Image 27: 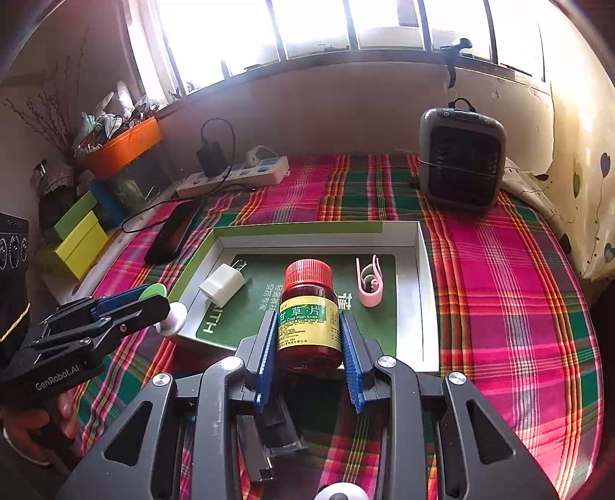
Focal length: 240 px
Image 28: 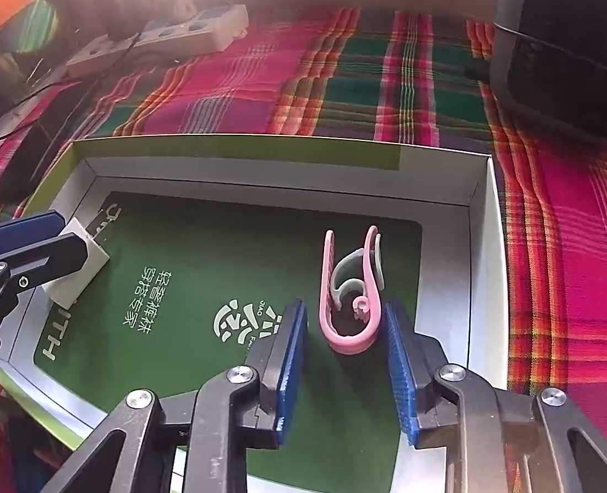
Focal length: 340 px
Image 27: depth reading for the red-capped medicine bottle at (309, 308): 10.8 centimetres
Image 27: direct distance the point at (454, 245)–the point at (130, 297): 32.2 centimetres
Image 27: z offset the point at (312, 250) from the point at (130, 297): 11.5 centimetres
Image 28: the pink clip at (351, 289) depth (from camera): 12.8 centimetres
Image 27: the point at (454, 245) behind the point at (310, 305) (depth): 12.1 centimetres
